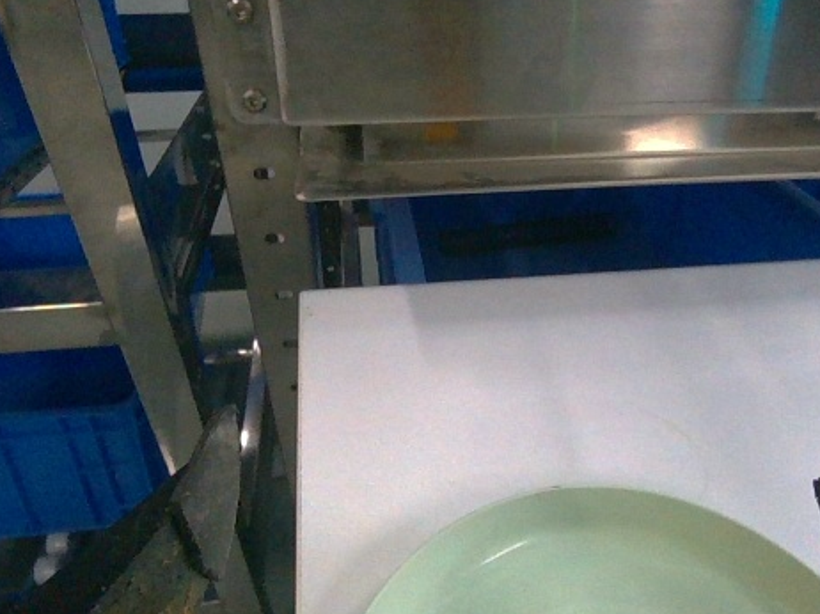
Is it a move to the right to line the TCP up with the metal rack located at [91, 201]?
no
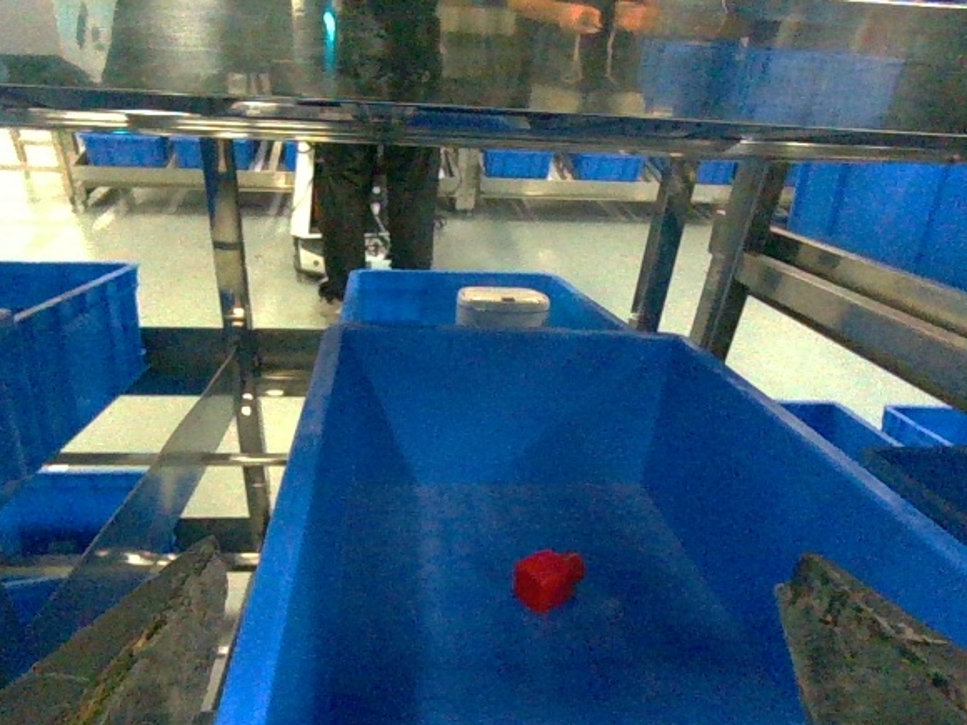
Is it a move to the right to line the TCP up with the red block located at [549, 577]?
yes
